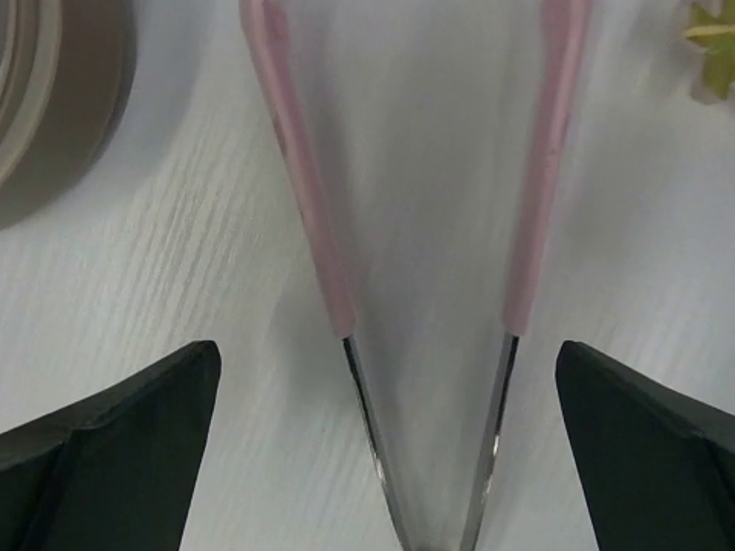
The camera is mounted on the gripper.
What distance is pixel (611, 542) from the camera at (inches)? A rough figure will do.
4
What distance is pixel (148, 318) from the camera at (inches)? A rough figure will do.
7
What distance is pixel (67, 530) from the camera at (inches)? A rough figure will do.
3
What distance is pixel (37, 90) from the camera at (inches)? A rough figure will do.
5
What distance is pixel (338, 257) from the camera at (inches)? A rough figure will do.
7
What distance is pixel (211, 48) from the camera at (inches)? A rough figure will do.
7
